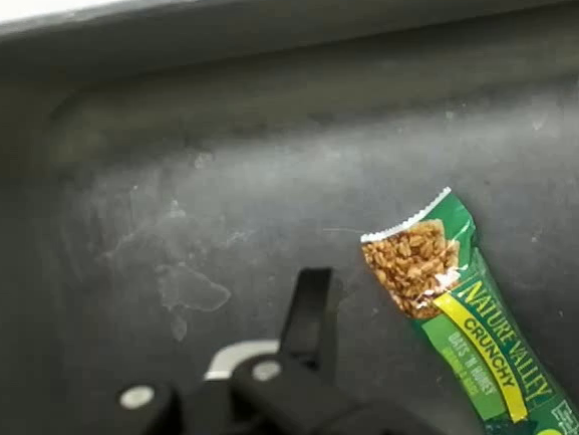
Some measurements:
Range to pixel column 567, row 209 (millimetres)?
~320 mm

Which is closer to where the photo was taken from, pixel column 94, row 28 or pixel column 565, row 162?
pixel column 94, row 28

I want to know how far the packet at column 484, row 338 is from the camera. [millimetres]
~313 mm

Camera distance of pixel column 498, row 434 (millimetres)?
~319 mm

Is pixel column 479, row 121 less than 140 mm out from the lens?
no

